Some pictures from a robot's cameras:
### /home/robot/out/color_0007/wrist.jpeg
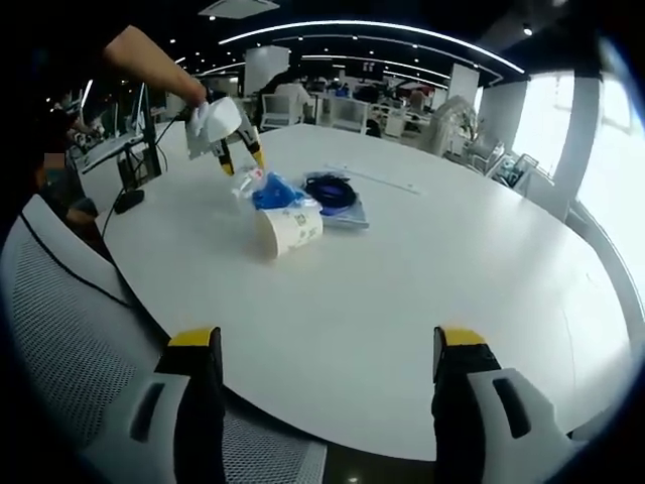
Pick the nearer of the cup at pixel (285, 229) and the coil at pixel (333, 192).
It looks like the cup is nearer.
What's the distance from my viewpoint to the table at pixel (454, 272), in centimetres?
That's 31 cm.
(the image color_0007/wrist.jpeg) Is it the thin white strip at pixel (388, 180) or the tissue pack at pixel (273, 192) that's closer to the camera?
That would be the tissue pack.
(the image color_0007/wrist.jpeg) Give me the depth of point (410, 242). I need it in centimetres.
Looks like 36 cm.
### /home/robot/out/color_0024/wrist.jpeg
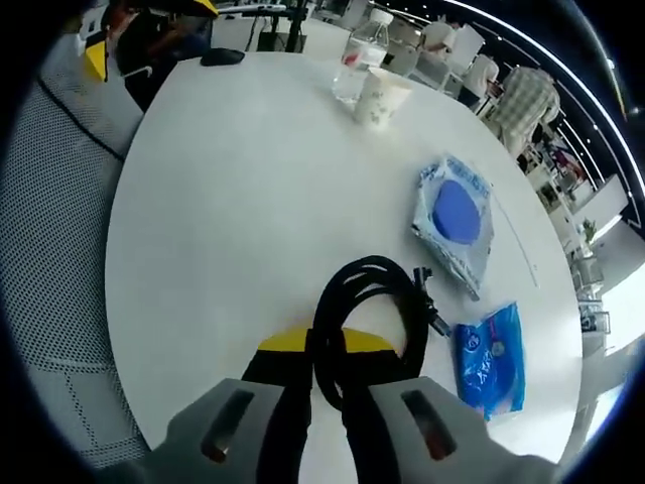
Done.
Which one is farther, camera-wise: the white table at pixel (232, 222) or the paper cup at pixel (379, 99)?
The paper cup is further.
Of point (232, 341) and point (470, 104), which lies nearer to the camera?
That would be point (232, 341).
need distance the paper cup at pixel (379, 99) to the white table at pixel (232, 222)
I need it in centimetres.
I'd say 23 cm.
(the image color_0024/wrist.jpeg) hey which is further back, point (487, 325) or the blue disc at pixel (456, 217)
The blue disc at pixel (456, 217), by depth.
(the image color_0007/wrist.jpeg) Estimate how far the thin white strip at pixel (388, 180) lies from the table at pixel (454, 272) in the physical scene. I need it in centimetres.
Straight line: 35 cm.
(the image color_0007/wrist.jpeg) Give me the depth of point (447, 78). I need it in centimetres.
Roughly 366 cm from the viewpoint.
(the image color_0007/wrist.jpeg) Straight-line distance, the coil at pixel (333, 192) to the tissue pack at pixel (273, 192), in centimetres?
Around 12 cm.
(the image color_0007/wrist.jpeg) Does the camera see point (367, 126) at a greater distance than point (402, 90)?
No.
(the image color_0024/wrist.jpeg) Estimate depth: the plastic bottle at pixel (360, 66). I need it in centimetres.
It's about 23 cm away.
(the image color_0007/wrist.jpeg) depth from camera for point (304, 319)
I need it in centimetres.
It's 23 cm away.
